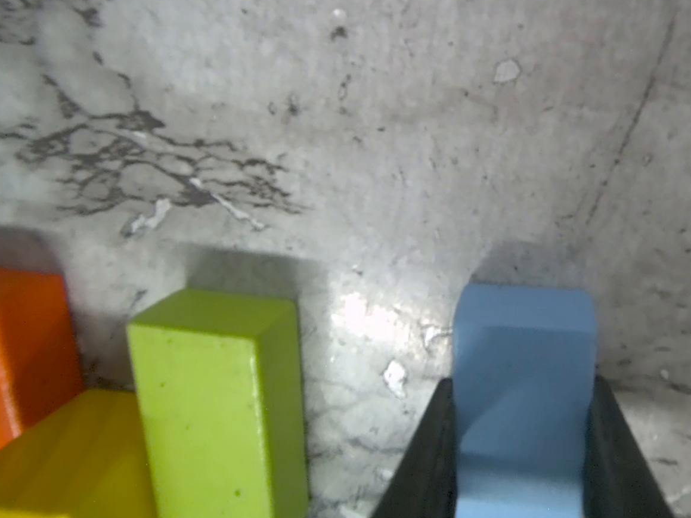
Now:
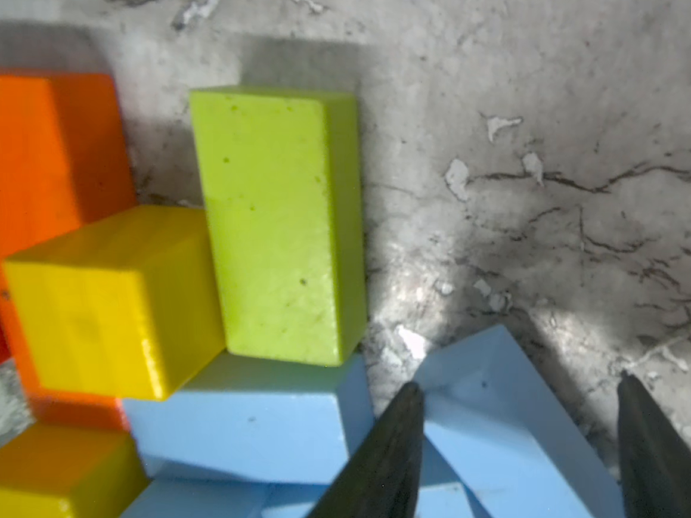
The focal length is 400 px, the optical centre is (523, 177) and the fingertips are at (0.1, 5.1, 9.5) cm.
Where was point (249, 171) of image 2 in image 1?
[185, 396]
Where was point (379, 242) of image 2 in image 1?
[320, 431]
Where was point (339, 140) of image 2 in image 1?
[274, 360]
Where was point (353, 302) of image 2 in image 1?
[291, 497]
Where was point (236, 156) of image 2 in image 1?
[173, 382]
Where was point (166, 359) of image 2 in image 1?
out of view
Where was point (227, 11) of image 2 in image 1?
[173, 223]
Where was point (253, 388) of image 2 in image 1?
out of view
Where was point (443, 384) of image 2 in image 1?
out of view
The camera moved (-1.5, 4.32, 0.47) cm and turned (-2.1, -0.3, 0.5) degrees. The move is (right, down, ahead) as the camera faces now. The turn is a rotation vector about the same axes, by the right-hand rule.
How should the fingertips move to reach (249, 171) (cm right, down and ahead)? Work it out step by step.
In image 1: (185, 396)
Lens distortion: small
Corrected for the turn = (185, 396) rotated by (2.1, 0.3, -0.5) degrees = (197, 379)
Shift in y = 379 − 171 = 208 px
Pixels from centre = 379 − 177 = 202 px
Depth = (focal length × move down − pixels from centre × move ahead) ÷ shift = (400 × 4.32 − 202 × 0.47) ÷ 208 = (1728 − 94.94) ÷ 208 = 1633.06 ÷ 208 = 7.9 cm
Right of the camera = (x − centre x) × depth ÷ focal length = (249 − 523) × 7.9 ÷ 400 = -5.4 cm
Down from the camera = (y − centre y) × depth ÷ focal length = (171 − 177) × 7.9 ÷ 400 = -0.1 cm
From the fingertips = (right, down, depth) − fingertips = (-5.4, -0.1, 7.9) − (0.1, 5.1, 9.5) = (-5.5, -5.2, -1.6) cm
Between the fingers? no
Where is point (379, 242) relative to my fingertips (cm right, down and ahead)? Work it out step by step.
In image 1: (320, 431)
Lens distortion: small
Corrected for the turn = (320, 431) rotated by (2.1, 0.3, -0.5) degrees = (329, 412)
Shift in y = 412 − 242 = 170 px
Pixels from centre = 412 − 177 = 235 px
Depth = (focal length × move down − pixels from centre × move ahead) ÷ shift = (400 × 4.32 − 235 × 0.47) ÷ 170 = (1728 − 110.45) ÷ 170 = 1617.55 ÷ 170 = 9.5 cm
Right of the camera = (x − centre x) × depth ÷ focal length = (379 − 523) × 9.5 ÷ 400 = -3.4 cm
Down from the camera = (y − centre y) × depth ÷ focal length = (242 − 177) × 9.5 ÷ 400 = 1.5 cm
From the fingertips = (right, down, depth) − fingertips = (-3.4, 1.5, 9.5) − (0.1, 5.1, 9.5) = (-3.5, -3.6, 0.0) cm
Between the fingers? no
